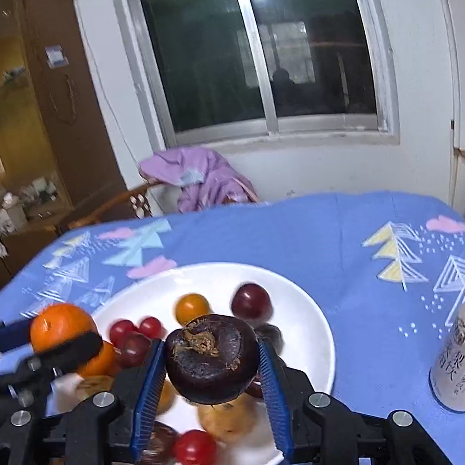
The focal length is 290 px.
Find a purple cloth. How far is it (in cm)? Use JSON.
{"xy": [207, 180], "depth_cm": 100.4}
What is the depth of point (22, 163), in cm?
108.9
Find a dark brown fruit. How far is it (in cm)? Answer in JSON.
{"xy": [212, 358], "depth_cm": 11.0}
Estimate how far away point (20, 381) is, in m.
0.10
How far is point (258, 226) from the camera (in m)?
0.45
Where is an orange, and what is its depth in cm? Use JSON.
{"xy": [60, 322], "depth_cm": 15.0}
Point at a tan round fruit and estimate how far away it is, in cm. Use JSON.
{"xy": [230, 421], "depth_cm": 17.8}
